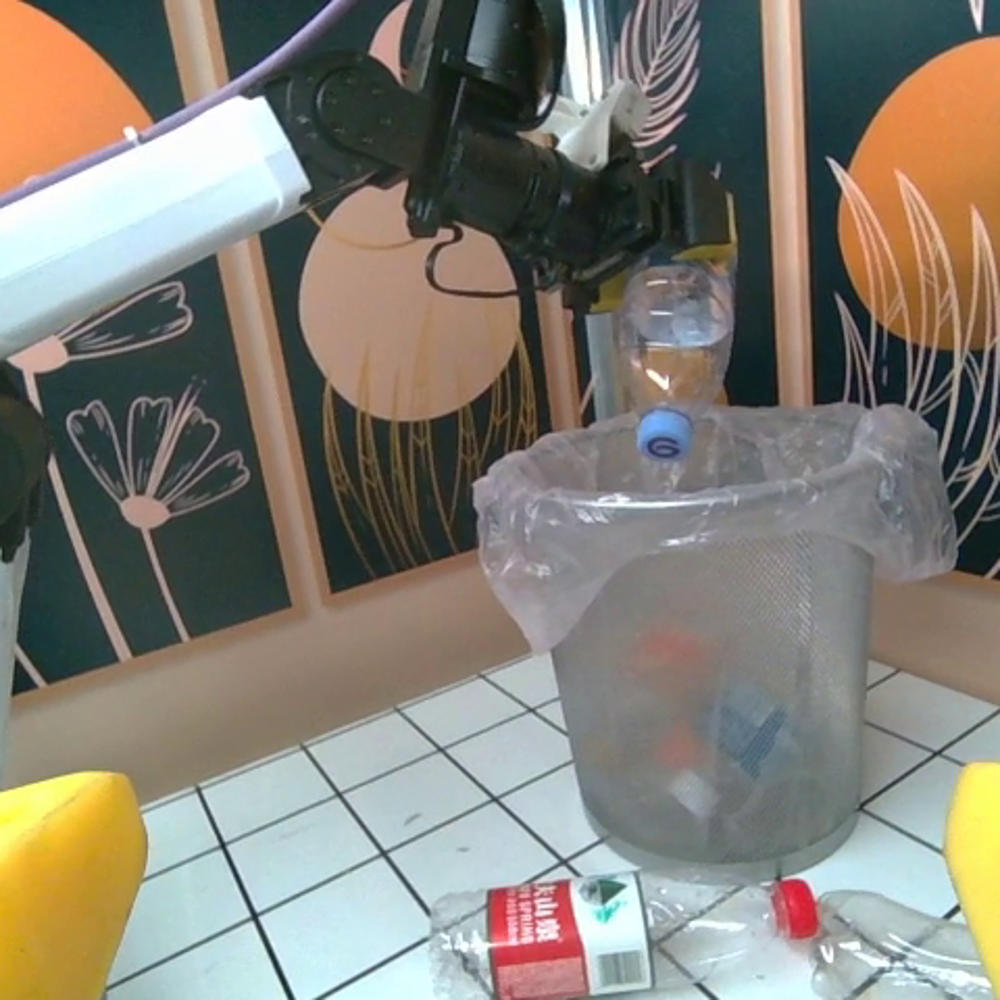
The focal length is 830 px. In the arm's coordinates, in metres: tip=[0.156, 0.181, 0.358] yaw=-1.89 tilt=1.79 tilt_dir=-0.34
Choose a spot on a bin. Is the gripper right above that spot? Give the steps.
Bin: pixel (692, 646)
Where the gripper would land: below the picture
Offset right in the picture: about 0.077 m
Offset up in the picture: about 0.370 m
Picture right, in the arm's axes = (cos(yaw), sin(yaw)) = (cos(-1.89), sin(-1.89)) = (-0.314, -0.949)
Picture up, in the arm's axes = (-sin(yaw), cos(yaw)) = (0.949, -0.314)
Move = offset right * picture right + offset up * picture up = 0.077 * (-0.314, -0.949) + 0.370 * (0.949, -0.314) = (0.327, -0.189) m
Target = tip + move = (0.156, 0.181) + (0.327, -0.189) = (0.483, -0.008) m
Distance to move = sqrt(0.327^2 + (-0.189)^2) = 0.378 m
Lined up (within 0.02 m)? 0.378 >= 0.02, so no
